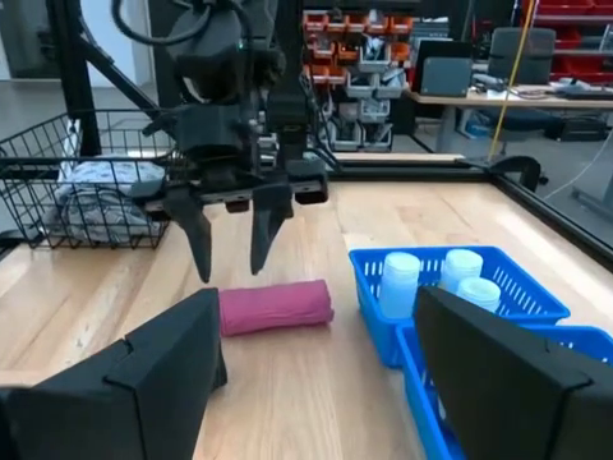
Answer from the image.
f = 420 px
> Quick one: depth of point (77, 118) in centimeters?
about 66.0 cm
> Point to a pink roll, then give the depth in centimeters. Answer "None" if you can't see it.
(275, 307), 37.8 cm
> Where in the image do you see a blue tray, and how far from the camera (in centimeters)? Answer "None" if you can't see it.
(525, 297), 38.5 cm
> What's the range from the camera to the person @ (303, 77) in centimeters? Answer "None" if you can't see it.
None
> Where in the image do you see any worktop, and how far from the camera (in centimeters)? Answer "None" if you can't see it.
(287, 385), 32.7 cm
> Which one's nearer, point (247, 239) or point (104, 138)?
point (247, 239)
